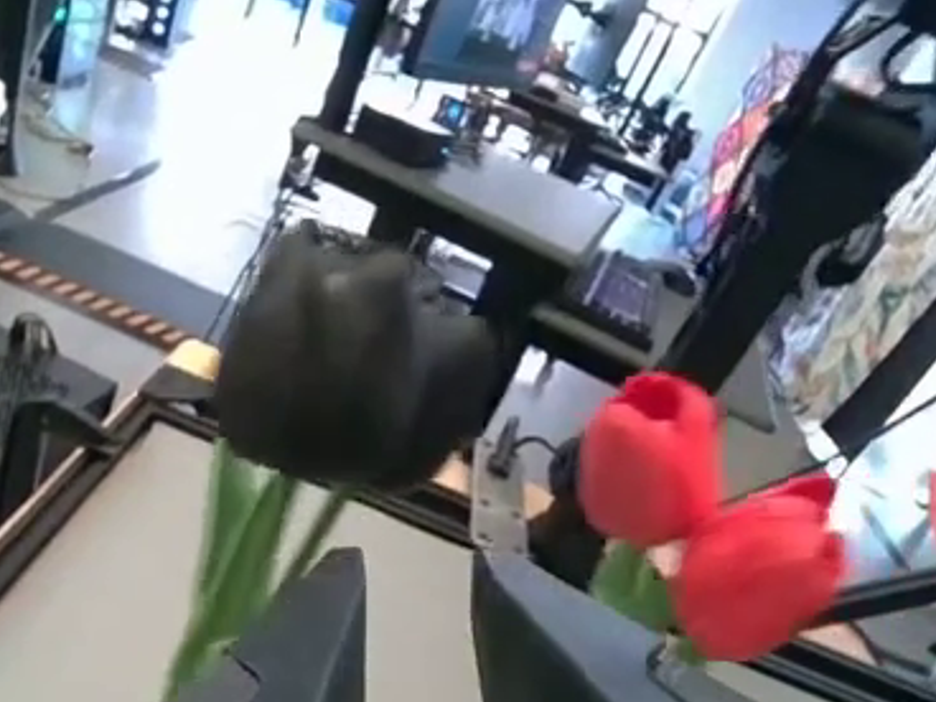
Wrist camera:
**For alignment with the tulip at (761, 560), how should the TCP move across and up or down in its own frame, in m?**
right: 0.080 metres; down: 0.027 metres

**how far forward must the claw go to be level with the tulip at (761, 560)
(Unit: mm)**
65 millimetres

